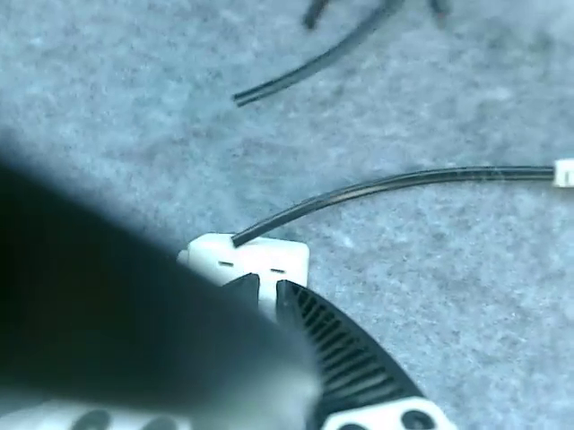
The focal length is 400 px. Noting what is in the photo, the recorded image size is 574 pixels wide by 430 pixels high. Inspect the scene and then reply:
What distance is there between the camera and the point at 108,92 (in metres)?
0.185

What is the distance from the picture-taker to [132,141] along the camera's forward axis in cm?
18.6

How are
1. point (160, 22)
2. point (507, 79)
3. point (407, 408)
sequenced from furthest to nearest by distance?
point (160, 22), point (507, 79), point (407, 408)

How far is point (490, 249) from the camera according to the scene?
0.161 metres

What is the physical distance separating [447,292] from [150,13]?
0.174 meters

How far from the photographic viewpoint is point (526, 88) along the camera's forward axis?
0.152 m

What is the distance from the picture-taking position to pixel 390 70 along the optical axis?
161 mm

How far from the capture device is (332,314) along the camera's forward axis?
0.111 meters

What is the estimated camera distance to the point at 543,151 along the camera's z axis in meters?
0.153

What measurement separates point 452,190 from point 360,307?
0.062m

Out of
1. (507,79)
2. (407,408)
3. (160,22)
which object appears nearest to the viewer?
(407,408)

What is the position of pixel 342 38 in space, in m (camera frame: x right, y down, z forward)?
(0.017, -0.071, 0.163)

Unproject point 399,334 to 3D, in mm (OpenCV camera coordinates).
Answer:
(43, 51, 173)

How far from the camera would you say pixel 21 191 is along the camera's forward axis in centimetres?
19.9

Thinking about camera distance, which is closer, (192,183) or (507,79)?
(507,79)

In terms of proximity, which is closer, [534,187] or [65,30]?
[534,187]

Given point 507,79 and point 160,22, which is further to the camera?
point 160,22

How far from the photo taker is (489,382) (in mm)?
168

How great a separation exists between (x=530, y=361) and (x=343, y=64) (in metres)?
0.142

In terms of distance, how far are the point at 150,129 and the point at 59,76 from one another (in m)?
0.051

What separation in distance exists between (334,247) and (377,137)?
0.162ft

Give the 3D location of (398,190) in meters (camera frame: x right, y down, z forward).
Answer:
(0.041, -0.010, 0.165)

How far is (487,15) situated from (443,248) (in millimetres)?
90
